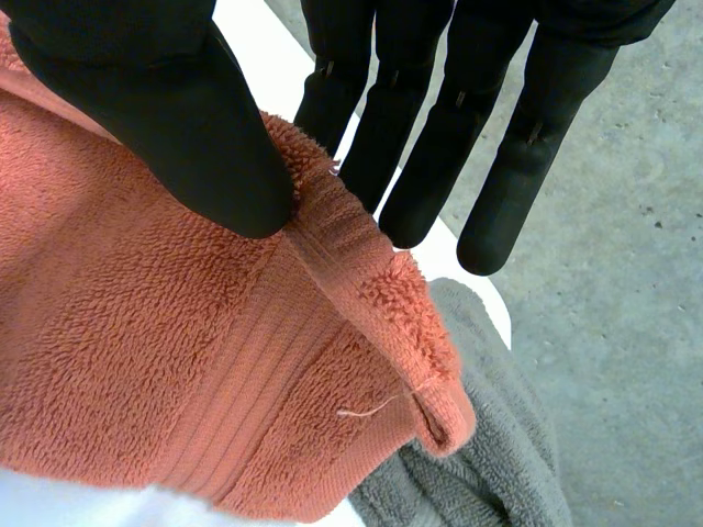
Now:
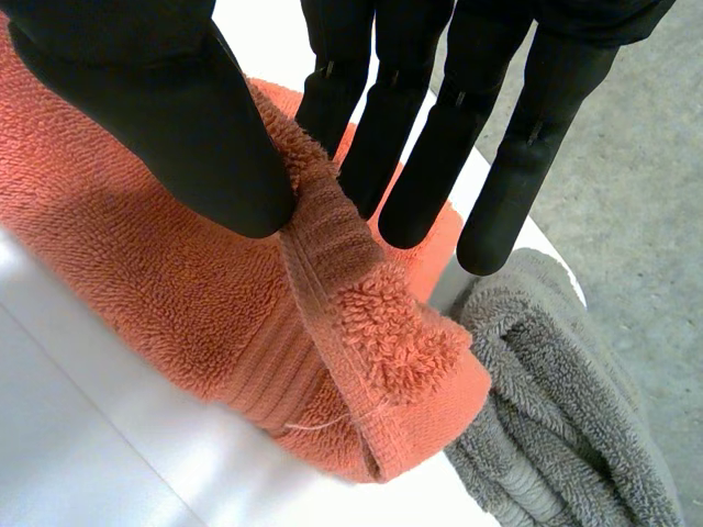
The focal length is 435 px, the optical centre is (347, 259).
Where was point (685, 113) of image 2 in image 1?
[590, 144]
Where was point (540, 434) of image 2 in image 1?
[442, 479]
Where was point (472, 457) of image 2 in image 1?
[376, 507]
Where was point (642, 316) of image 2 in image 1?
[562, 332]
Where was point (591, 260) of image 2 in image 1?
[515, 280]
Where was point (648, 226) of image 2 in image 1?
[564, 248]
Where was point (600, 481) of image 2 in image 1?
[499, 522]
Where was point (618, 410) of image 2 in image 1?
[513, 452]
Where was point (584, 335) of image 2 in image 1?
[493, 368]
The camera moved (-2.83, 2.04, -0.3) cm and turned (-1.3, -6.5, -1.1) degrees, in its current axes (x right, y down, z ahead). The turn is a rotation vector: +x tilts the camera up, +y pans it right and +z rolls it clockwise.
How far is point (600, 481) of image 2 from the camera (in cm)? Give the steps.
In image 1: (499, 522)
Lens distortion: small
Without the rotation = (499, 522) rotated by (1.3, 6.5, 1.1) degrees = (549, 524)
Shift in x = 549 - 600 = -51 px
Pixels from centre = 549 - 347 = 202 px
Depth = (focal length * move right - pixels from centre * move ahead) / shift = (435 * (-2.83) - 202 * (-0.3)) / (-51) = (-1231.05 - (-60.6)) / (-51) = -1170.45 / (-51) = 22.9 cm
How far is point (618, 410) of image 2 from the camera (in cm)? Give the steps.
In image 1: (513, 452)
Lens distortion: small
Without the rotation = (513, 452) rotated by (1.3, 6.5, 1.1) degrees = (566, 454)
Shift in x = 566 - 618 = -52 px
Pixels from centre = 566 - 347 = 219 px
Depth = (focal length * move right - pixels from centre * move ahead) / shift = (435 * (-2.83) - 219 * (-0.3)) / (-52) = (-1231.05 - (-65.7)) / (-52) = -1165.35 / (-52) = 22.4 cm
